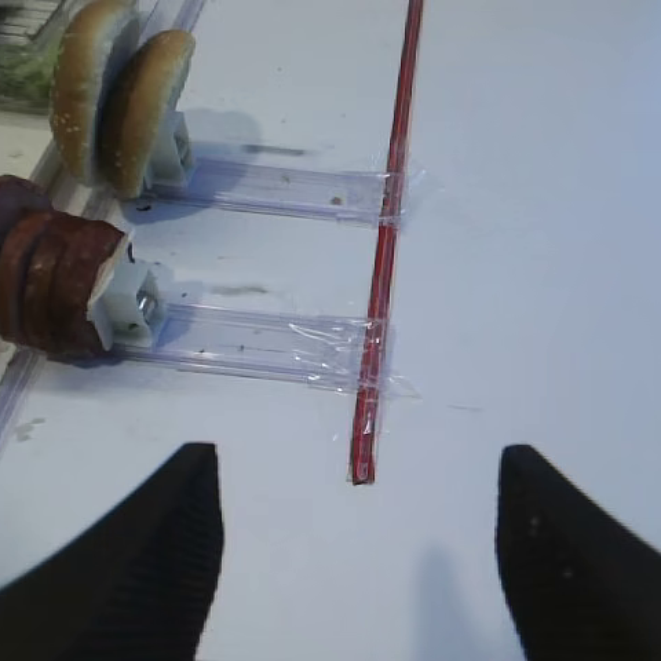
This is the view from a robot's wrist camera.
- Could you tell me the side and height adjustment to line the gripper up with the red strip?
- 27 mm right and 10 mm up
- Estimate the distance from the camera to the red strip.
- 427 mm
